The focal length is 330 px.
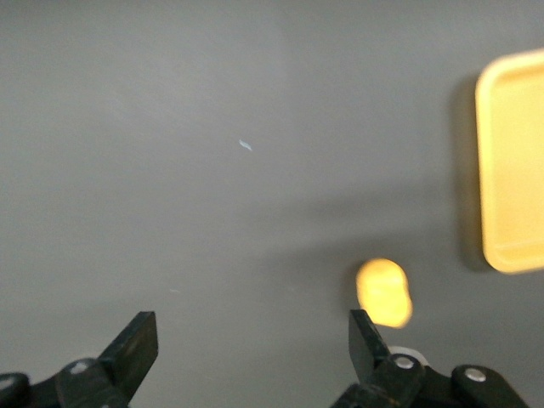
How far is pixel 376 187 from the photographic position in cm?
42.7

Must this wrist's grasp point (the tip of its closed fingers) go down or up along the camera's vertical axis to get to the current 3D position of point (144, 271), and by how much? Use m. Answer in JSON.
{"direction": "down", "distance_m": 0.024}

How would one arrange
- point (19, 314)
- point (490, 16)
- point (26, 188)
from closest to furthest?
point (490, 16) < point (26, 188) < point (19, 314)

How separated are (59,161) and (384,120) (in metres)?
0.412

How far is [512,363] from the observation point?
1.582ft

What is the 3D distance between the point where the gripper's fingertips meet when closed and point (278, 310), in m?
0.306

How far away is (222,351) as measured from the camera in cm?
46.9

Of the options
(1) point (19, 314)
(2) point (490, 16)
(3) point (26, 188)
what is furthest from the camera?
(1) point (19, 314)

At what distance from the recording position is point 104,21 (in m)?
0.382

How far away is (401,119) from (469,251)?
20.4 cm

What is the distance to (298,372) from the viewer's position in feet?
1.569

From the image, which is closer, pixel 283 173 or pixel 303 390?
pixel 283 173

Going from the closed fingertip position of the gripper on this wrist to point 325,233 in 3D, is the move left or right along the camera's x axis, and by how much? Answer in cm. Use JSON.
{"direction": "right", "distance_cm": 7.8}

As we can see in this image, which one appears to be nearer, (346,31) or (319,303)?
(346,31)

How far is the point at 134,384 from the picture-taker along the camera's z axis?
0.128m

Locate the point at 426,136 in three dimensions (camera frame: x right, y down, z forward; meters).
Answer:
(0.192, -0.090, 0.415)

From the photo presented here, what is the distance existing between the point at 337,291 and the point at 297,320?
2.73 inches

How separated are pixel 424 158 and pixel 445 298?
20.1 centimetres

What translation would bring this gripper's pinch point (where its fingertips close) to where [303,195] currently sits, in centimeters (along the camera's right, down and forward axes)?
(4.7, -7.9, 26.3)

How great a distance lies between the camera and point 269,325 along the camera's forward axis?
1.518 ft

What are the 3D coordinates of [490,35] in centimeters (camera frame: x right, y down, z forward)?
(26.0, -20.7, 39.3)

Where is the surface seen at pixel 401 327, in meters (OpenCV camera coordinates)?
(0.181, 0.171, 0.468)

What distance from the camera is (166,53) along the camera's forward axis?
0.390m

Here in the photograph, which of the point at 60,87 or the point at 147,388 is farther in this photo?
the point at 147,388

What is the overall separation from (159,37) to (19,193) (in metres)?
0.267

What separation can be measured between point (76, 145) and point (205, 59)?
19.3 centimetres

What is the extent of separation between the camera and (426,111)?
409 mm
